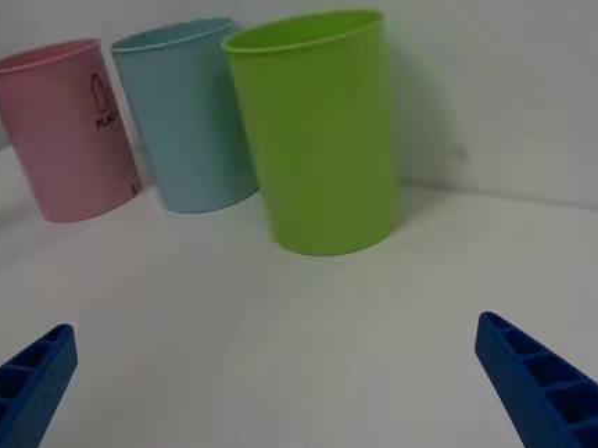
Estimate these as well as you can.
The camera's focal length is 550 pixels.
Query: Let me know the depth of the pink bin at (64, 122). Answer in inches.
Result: 26.3 in
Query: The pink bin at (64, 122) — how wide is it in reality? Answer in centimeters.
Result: 13.9 cm
